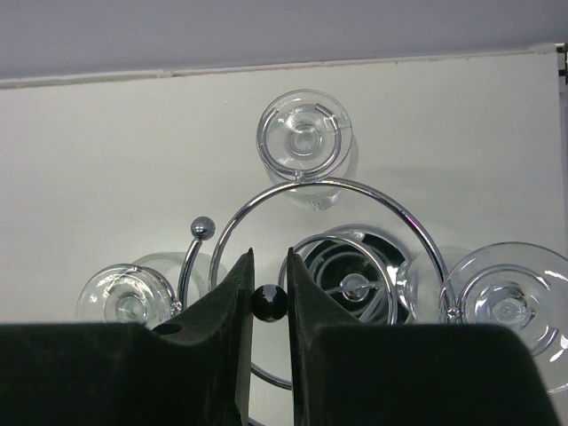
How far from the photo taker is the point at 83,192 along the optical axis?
1.730 ft

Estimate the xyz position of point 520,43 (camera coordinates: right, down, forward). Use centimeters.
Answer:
(27.6, -20.3, 40.6)

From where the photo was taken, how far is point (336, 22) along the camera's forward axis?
1.303ft

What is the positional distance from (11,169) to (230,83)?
1.303 feet

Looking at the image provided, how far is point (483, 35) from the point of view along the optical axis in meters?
0.40

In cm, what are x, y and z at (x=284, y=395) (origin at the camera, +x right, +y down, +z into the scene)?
(-0.3, 21.5, 41.3)

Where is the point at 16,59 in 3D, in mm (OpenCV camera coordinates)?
(-417, -240, 532)

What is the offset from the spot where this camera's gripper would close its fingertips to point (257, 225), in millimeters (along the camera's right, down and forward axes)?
(-31, -5, 306)

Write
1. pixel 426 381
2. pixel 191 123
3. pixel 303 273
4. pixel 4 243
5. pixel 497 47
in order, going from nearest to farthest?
pixel 426 381, pixel 303 273, pixel 497 47, pixel 191 123, pixel 4 243

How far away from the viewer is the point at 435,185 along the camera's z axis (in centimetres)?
41.1

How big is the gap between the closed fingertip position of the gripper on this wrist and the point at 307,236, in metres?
0.29

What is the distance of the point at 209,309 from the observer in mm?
87

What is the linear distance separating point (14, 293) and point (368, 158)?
0.56 meters

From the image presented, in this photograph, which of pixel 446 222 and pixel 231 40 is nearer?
pixel 446 222

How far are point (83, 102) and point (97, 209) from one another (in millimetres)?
181

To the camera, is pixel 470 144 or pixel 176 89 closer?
pixel 470 144

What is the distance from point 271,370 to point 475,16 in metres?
0.46

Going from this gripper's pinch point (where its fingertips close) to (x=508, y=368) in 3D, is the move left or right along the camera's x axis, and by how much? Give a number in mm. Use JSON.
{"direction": "right", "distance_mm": 26}

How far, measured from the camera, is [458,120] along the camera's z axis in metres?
0.42

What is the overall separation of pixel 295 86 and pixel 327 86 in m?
0.04

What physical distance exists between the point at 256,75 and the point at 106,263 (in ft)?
1.12

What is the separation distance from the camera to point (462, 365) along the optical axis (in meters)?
0.03

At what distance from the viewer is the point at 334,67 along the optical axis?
0.47 meters

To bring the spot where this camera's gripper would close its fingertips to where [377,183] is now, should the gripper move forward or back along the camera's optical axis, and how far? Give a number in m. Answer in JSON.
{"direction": "forward", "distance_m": 0.278}

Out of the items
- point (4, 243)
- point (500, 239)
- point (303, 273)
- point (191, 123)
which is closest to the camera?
point (303, 273)

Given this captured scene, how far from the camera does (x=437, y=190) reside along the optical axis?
409 mm

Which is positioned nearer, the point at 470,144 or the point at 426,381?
the point at 426,381
